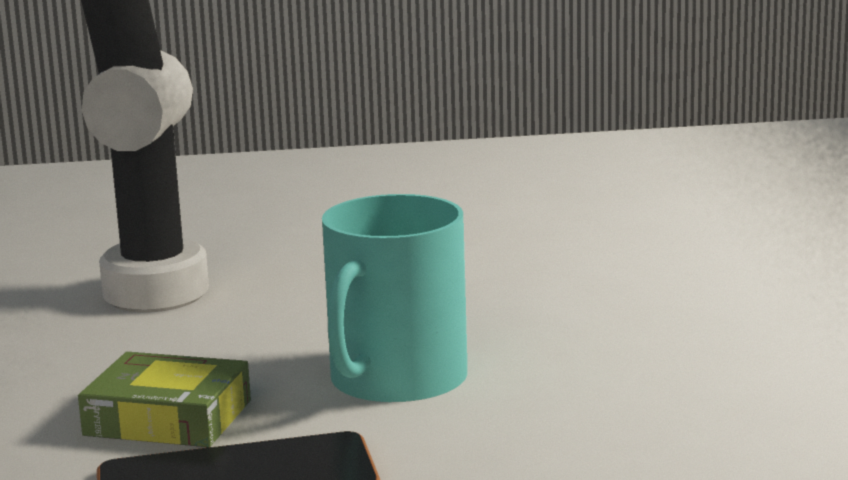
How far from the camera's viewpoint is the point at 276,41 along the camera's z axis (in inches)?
123.64

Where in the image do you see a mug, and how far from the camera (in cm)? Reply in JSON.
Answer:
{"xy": [395, 296], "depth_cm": 101.6}

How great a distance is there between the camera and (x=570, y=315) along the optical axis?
1170 millimetres

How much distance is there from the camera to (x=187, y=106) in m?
1.21

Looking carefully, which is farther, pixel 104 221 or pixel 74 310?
pixel 104 221

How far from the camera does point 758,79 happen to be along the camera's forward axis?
11.330ft

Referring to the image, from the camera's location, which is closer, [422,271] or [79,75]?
[422,271]

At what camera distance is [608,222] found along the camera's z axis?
1366 mm

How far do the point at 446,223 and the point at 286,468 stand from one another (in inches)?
8.56

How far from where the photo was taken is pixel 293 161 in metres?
1.57

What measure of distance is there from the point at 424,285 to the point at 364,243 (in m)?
0.05

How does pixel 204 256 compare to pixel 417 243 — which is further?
pixel 204 256

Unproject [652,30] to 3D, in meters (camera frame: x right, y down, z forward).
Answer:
(0.468, -0.429, 3.352)

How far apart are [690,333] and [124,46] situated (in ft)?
1.46

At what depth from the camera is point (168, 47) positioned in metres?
3.09

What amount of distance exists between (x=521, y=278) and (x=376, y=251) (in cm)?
26.1

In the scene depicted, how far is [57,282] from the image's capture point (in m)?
1.27

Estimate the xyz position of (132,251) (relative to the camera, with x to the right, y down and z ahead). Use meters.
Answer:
(-0.214, 0.008, 1.205)
